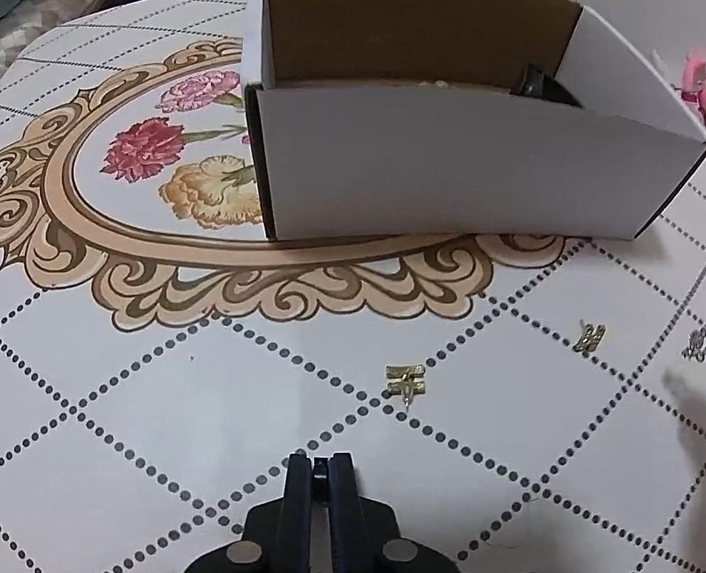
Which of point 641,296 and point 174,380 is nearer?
point 174,380

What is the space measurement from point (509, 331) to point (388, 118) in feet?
0.282

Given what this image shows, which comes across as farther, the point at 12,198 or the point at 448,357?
the point at 12,198

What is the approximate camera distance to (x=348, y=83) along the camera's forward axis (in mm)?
220

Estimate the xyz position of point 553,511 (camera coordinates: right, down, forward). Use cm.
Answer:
(6.9, 7.2, 12.0)

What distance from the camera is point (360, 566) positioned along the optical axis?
70 mm

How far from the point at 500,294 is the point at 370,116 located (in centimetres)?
8.4

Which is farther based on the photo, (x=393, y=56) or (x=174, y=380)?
(x=393, y=56)

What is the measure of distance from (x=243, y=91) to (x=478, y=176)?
0.082 metres

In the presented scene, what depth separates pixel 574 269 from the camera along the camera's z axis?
17.1cm

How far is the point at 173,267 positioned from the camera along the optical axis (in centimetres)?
15.5

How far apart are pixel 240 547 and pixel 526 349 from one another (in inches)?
4.70

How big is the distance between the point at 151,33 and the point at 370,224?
246 millimetres

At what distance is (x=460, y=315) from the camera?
0.154m

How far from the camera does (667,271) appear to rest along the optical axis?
0.586 feet

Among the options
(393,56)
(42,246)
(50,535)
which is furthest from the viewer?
(393,56)

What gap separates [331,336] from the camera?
146 millimetres

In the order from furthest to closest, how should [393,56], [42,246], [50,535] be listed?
[393,56] → [42,246] → [50,535]

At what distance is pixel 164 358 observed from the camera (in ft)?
0.449

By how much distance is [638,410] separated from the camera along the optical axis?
141mm

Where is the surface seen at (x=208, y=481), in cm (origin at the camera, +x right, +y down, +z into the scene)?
(-4.4, 5.9, 11.8)

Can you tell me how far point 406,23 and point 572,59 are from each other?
0.098m

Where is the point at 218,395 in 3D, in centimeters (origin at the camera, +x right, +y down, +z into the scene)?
(-4.3, 3.5, 13.2)
